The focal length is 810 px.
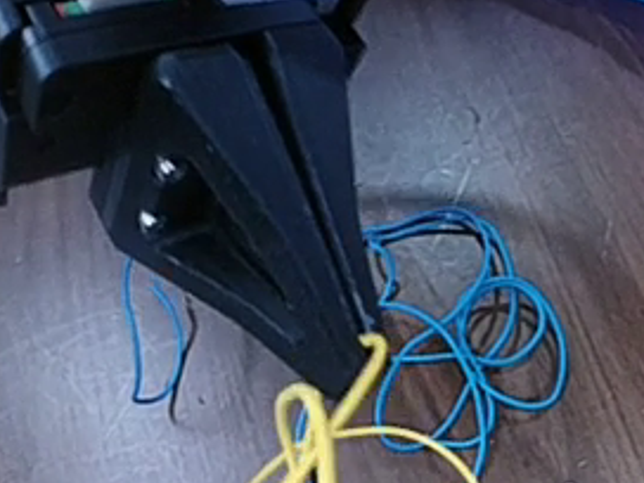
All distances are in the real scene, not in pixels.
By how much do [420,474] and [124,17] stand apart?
0.577 feet

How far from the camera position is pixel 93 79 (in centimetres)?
15.8

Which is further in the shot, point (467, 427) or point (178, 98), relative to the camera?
point (467, 427)

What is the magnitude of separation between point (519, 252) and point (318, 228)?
0.452 ft

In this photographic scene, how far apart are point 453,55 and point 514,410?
0.156 m

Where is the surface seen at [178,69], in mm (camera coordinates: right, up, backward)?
(-29, 35, -160)

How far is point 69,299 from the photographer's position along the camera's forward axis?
1.095ft

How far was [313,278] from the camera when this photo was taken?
166mm

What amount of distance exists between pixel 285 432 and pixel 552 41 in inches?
7.65

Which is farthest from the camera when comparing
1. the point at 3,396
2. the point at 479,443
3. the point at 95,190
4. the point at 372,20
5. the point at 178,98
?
the point at 372,20

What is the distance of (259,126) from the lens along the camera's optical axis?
0.549ft

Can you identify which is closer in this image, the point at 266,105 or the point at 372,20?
the point at 266,105

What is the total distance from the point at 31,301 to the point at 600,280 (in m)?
0.236

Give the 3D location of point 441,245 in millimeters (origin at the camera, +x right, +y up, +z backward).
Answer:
(44, -1, -297)

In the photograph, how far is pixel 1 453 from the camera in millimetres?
310

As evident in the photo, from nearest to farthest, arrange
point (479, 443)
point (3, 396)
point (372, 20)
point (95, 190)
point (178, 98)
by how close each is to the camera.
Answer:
point (178, 98) < point (95, 190) < point (479, 443) < point (3, 396) < point (372, 20)

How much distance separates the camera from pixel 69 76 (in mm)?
153

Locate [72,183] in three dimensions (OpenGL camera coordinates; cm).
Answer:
(-11.7, 2.7, -36.5)

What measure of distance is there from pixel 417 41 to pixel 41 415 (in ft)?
0.742

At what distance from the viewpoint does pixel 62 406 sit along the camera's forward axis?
311 mm

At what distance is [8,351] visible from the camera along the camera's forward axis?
0.332 meters

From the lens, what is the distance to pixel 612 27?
319mm

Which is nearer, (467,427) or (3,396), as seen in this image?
(467,427)
